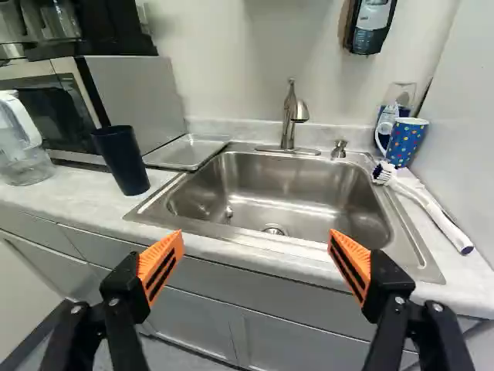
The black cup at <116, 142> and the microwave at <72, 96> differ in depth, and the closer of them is the black cup.
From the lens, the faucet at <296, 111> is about 0.479 m away.
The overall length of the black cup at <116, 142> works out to 0.180 m.
